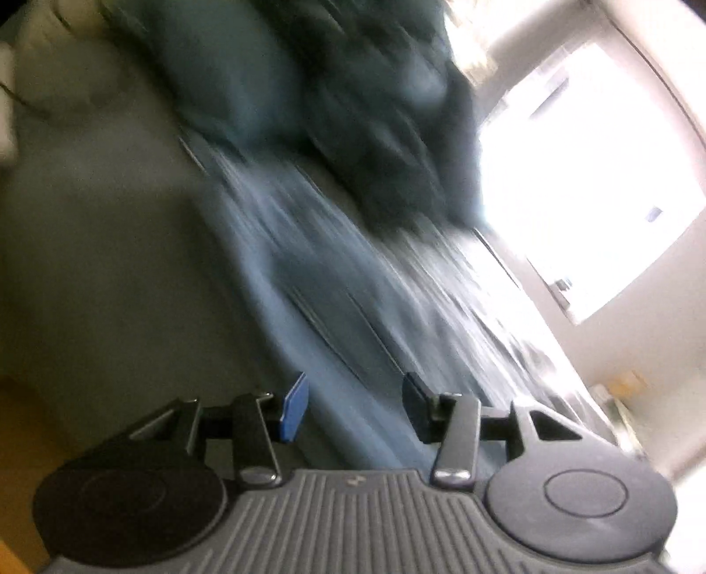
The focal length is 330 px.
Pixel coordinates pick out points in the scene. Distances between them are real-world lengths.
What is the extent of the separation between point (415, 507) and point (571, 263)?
306.4cm

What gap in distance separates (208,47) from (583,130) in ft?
9.468

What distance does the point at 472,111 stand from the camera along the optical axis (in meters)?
0.541

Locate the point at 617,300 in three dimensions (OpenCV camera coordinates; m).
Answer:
(1.978, 0.000, 1.930)

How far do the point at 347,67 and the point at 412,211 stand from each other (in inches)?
9.44

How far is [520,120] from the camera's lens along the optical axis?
2.101 metres

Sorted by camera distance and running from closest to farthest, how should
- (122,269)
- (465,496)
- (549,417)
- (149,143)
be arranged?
(465,496) → (549,417) → (122,269) → (149,143)

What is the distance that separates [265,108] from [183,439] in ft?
1.122

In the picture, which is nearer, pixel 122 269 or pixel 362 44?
pixel 122 269

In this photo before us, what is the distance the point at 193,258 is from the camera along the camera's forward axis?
192 millimetres

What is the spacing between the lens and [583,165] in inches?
82.51

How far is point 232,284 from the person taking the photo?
0.198 metres

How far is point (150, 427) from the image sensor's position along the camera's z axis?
0.072 meters

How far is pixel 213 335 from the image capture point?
177 millimetres

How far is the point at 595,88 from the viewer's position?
1755 mm

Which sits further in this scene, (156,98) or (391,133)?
(391,133)

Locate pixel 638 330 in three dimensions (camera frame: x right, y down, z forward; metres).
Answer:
(2.205, 0.232, 1.882)
